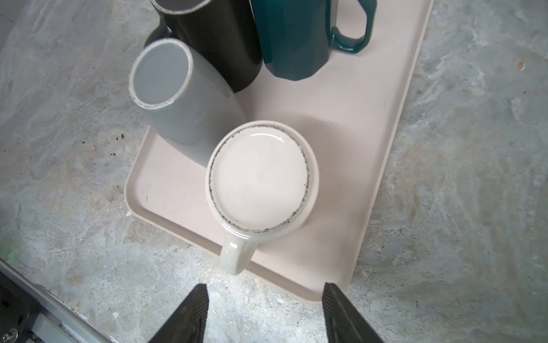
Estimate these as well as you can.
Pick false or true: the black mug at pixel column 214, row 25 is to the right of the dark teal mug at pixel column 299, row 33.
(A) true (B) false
B
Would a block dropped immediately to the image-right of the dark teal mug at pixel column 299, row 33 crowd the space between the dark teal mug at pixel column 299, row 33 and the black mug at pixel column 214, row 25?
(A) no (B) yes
A
